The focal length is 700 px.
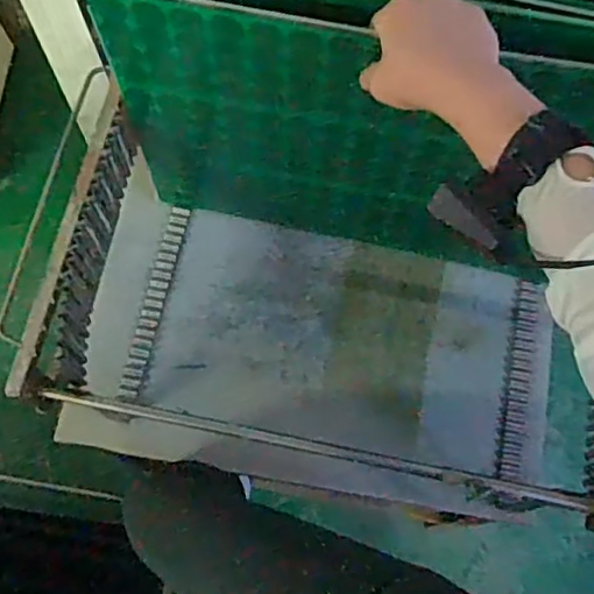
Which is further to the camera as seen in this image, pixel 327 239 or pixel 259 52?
pixel 327 239

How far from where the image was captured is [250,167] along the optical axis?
85.2cm

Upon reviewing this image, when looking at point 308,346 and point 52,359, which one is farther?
point 308,346

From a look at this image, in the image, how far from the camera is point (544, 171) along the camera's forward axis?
462mm

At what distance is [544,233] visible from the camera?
46.4 cm

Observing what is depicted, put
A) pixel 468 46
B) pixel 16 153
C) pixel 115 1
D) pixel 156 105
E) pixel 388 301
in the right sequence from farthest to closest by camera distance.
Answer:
pixel 16 153, pixel 388 301, pixel 156 105, pixel 115 1, pixel 468 46

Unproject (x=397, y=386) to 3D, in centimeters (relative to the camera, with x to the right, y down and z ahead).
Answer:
(13.3, 11.8, 92.4)

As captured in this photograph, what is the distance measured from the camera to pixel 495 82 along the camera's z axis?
519mm

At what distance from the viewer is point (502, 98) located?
0.502 meters

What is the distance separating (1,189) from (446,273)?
101.5cm

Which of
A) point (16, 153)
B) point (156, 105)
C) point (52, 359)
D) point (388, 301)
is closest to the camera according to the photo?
point (52, 359)

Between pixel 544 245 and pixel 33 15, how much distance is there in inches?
27.46

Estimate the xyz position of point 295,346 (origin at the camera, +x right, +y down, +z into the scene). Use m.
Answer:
(-0.002, 0.067, 0.933)

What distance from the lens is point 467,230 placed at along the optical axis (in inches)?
19.75

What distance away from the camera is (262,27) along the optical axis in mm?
613

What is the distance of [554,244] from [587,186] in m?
0.039

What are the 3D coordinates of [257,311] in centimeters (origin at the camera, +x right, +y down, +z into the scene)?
(-5.3, 2.0, 94.5)

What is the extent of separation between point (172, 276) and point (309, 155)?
0.275 m

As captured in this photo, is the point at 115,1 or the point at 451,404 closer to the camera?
the point at 115,1

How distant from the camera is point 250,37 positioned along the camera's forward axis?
627 millimetres

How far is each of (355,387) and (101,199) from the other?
15.65 inches

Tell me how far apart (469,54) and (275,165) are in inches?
12.89

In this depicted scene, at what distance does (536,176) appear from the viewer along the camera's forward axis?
0.465m
